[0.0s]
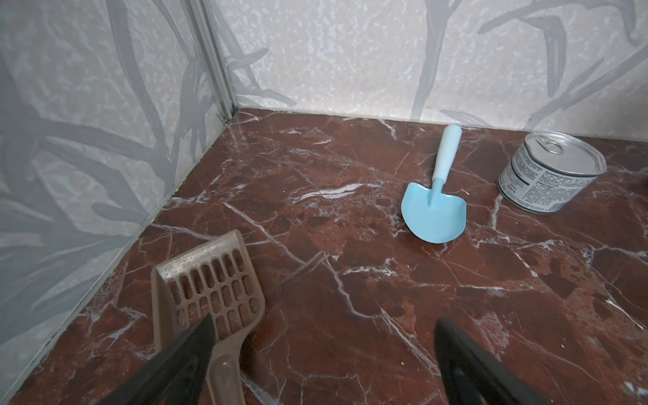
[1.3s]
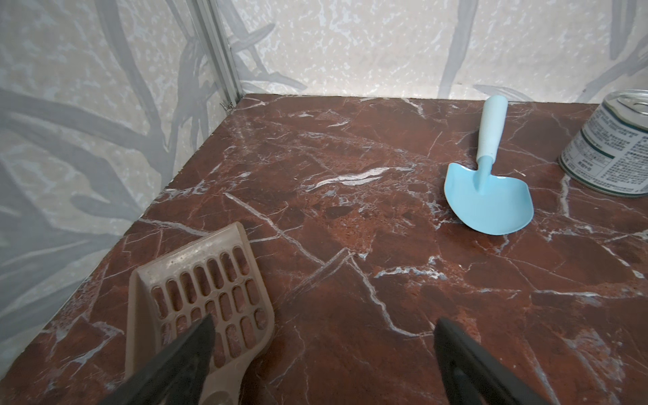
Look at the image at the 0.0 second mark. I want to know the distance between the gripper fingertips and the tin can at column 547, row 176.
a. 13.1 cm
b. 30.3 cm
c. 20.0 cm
b. 30.3 cm
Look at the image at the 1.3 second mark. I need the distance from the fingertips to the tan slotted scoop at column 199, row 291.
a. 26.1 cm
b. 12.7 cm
b. 12.7 cm
